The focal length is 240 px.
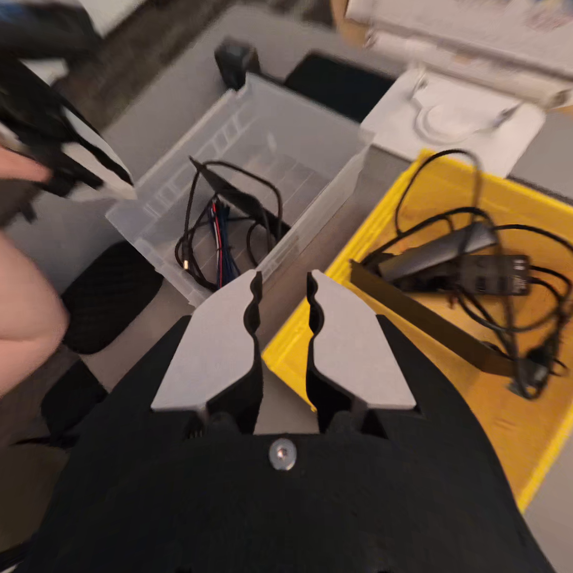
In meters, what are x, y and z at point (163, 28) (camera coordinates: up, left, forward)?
(2.043, 0.970, 1.903)

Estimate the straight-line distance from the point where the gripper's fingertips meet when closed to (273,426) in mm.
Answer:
242

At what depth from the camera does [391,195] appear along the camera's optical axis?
10.07 inches

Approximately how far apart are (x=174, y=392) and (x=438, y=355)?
1.039 ft

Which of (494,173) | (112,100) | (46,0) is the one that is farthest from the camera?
(112,100)

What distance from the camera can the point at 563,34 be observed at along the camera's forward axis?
0.643 ft

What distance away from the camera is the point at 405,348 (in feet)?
0.263

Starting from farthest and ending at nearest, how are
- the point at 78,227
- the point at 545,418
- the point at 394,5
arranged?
the point at 78,227
the point at 394,5
the point at 545,418

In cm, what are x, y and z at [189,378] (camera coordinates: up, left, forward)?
(-2.7, 2.8, 7.0)

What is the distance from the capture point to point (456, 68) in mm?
236

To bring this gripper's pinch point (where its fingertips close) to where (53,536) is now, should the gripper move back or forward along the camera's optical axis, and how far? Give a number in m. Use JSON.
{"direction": "back", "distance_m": 0.102}

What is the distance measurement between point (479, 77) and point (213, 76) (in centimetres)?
49.8

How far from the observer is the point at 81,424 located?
477 mm

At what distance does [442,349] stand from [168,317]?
379mm

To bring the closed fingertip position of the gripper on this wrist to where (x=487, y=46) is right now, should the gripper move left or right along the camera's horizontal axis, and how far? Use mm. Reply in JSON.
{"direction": "right", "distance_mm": 188}

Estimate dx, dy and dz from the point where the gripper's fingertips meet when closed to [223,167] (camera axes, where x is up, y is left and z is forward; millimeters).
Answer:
(197, 106, 268)

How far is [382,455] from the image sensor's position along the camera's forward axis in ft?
0.163

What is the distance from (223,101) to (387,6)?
0.212m

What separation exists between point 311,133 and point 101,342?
43.8 cm

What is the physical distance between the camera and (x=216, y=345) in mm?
81

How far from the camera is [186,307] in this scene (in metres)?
0.367

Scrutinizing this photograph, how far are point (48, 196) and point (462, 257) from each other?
720 mm

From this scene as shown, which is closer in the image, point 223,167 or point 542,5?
point 542,5

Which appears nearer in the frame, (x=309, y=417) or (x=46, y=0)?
(x=46, y=0)

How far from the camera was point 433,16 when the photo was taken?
235 mm

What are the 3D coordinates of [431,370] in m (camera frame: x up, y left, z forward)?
(-0.025, -0.044, 0.072)

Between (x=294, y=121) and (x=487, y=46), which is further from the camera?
(x=294, y=121)
